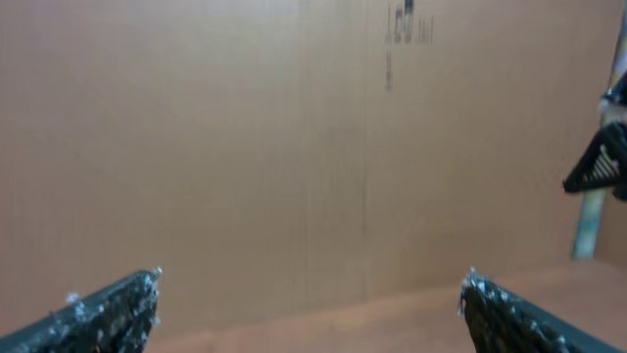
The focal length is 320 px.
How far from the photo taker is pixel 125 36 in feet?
1.832

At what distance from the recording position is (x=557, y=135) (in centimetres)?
84.6

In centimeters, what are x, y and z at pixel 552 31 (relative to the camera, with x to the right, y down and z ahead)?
(58.2, -35.6, 77.2)

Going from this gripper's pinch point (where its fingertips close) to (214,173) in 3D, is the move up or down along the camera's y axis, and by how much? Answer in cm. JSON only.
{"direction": "up", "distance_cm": 4.2}

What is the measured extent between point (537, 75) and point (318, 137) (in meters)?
0.584

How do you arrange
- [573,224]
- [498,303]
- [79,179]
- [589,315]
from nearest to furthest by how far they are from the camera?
[498,303] < [79,179] < [589,315] < [573,224]

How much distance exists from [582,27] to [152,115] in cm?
103.0

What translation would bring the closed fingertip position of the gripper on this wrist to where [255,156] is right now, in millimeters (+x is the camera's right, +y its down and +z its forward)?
(-122, -77, 565)

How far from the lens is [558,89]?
2.671 feet

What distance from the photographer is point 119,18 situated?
0.550 metres

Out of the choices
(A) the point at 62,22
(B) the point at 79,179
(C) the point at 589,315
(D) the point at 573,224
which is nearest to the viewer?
(A) the point at 62,22

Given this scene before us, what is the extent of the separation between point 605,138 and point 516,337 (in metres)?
0.385

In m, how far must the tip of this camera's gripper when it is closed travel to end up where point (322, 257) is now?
0.674

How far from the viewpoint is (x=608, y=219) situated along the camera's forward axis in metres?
0.900

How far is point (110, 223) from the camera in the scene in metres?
0.618

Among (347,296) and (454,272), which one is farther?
(454,272)

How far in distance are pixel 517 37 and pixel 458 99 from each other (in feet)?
0.680

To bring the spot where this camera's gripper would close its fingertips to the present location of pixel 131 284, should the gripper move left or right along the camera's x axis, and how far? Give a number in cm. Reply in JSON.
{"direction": "left", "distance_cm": 4.7}

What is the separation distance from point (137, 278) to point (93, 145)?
619 mm

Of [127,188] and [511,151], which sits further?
[511,151]

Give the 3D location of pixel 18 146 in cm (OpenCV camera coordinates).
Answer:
(-52.1, -5.4, 55.4)

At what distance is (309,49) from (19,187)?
59.5 cm

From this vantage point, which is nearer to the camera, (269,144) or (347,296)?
(269,144)

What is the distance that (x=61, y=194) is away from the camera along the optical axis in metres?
0.587

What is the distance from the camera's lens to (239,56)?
0.612 m

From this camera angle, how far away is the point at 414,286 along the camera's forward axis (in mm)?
836

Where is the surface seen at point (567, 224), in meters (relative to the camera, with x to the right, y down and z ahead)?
(0.746, 0.138, 0.928)
